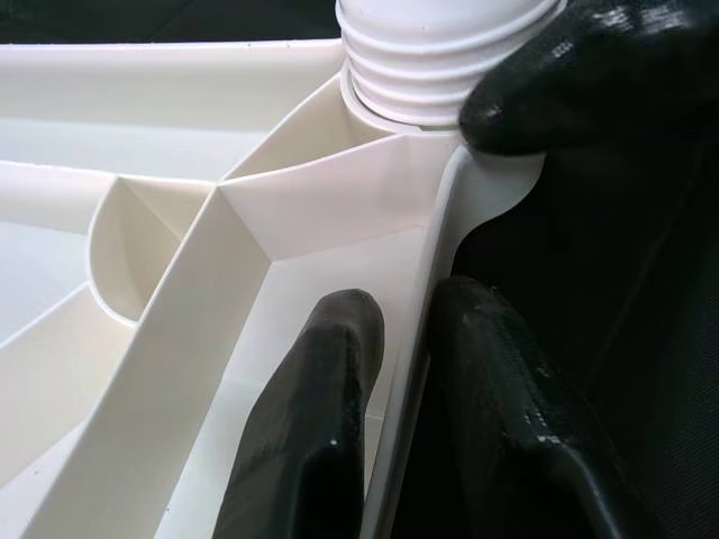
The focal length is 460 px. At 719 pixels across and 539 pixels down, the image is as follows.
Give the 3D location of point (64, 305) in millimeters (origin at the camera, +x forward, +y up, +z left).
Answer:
(130, -11, 87)

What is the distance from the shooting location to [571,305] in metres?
0.120

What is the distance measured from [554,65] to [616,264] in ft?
0.204

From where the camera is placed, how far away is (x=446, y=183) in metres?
0.105

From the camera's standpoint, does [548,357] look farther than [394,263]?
No

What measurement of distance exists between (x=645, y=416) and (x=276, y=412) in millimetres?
87

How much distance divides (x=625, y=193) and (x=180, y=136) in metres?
0.176

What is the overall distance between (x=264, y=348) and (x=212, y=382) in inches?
0.68

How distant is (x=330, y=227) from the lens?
0.139m

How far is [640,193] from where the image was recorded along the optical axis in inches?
5.35

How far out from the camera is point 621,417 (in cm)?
10.3

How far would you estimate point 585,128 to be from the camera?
0.099 metres

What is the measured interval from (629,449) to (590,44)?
85mm

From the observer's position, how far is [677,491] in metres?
0.093

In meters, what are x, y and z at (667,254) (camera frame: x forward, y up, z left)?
(0.123, 0.004, -0.084)

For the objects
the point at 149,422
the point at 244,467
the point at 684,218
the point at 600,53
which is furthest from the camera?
the point at 684,218

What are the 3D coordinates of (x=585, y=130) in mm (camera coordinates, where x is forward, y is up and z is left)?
(99, 31, -49)

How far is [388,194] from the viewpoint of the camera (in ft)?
0.413

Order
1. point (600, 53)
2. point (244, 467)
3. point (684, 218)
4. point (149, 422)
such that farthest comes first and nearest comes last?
point (684, 218) > point (149, 422) > point (600, 53) > point (244, 467)

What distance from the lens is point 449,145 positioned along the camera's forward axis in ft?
0.362

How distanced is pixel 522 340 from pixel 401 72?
6.7 centimetres

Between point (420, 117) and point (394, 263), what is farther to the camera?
point (394, 263)

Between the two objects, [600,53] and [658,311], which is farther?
[658,311]
